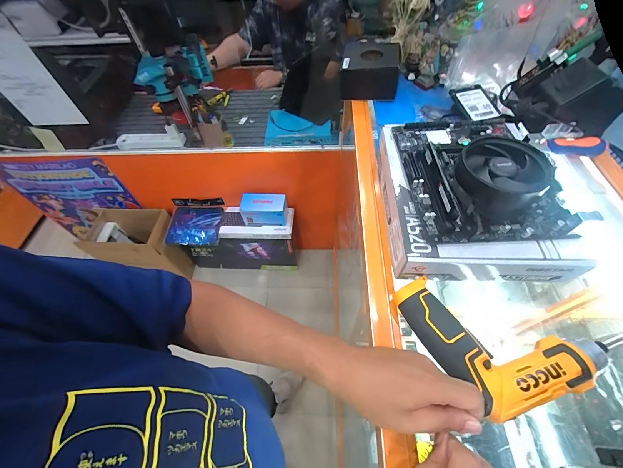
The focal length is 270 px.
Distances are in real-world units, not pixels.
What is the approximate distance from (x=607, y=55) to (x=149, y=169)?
1875mm

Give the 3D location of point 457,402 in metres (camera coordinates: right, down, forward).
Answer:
(0.128, 0.148, 0.240)

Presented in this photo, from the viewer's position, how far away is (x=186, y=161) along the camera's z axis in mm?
1149

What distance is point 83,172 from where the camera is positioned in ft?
4.012

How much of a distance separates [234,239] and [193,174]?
0.359 m

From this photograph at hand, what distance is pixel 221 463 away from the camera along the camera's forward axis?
0.270 meters

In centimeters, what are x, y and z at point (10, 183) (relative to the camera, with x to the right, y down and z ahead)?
(-140.2, -23.8, 127.2)

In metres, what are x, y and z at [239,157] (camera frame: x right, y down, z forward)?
(-0.300, -0.318, 1.135)

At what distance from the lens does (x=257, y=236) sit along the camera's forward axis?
1.307 metres

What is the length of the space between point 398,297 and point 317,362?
0.134m

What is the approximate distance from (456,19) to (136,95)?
1481mm

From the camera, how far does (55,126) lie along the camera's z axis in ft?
3.492

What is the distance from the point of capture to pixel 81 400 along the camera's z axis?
0.592 ft

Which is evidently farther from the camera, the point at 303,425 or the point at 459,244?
the point at 303,425

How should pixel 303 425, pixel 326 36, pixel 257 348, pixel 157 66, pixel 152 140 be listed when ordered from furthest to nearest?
pixel 326 36
pixel 303 425
pixel 152 140
pixel 157 66
pixel 257 348

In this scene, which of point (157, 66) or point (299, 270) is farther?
point (299, 270)

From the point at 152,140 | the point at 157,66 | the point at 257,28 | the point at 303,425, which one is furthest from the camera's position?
the point at 257,28

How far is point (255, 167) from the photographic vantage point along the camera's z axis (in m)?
1.197

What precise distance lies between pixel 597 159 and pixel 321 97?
125.4 centimetres

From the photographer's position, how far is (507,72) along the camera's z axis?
1.929 feet

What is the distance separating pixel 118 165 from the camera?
1188mm

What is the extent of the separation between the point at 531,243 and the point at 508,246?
1.18 inches

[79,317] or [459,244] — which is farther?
[459,244]
